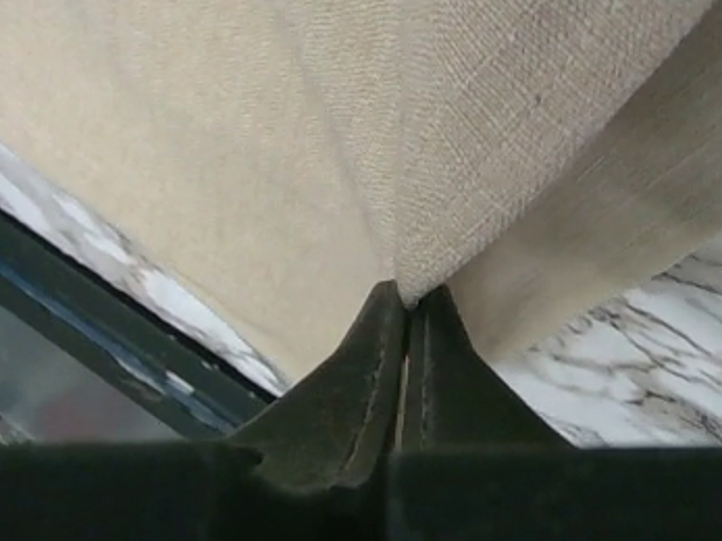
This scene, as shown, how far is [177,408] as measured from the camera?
1.520 ft

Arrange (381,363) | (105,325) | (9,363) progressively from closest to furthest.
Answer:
1. (381,363)
2. (105,325)
3. (9,363)

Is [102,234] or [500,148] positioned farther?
[102,234]

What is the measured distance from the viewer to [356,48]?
166 mm

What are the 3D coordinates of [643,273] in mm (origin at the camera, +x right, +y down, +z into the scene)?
(58, 1, 164)

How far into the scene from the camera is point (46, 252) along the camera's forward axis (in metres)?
0.420

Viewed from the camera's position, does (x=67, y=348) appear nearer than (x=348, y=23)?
No

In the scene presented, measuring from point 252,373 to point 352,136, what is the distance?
194mm

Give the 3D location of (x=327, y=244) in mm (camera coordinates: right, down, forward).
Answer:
(-9, -7, 225)

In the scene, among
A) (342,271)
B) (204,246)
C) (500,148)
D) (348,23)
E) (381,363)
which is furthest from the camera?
(204,246)

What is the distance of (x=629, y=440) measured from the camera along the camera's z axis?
0.221m

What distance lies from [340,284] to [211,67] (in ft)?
0.233

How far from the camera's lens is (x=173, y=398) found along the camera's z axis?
1.490 feet

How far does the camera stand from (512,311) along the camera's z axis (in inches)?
7.51

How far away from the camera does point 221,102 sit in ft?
0.685

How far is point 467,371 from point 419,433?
0.061 ft

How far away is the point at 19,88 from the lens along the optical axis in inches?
10.64

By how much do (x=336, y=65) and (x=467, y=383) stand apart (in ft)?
0.318

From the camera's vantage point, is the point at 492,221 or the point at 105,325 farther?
the point at 105,325

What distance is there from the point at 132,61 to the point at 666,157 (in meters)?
0.145

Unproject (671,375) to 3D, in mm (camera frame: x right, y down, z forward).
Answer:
(74, 25, 190)

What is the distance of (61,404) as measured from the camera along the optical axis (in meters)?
0.663

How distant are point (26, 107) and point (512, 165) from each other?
0.648 ft
